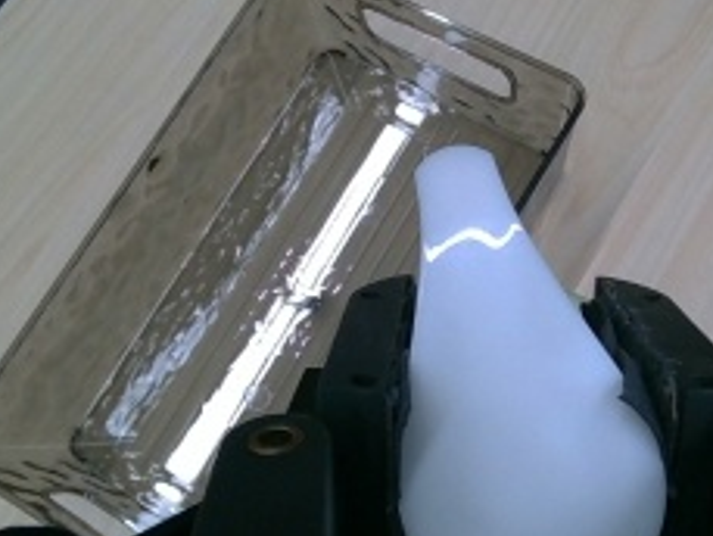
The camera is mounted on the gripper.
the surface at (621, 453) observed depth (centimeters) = 8
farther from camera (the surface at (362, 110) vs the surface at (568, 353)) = surface at (362, 110)
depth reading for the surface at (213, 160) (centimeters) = 35
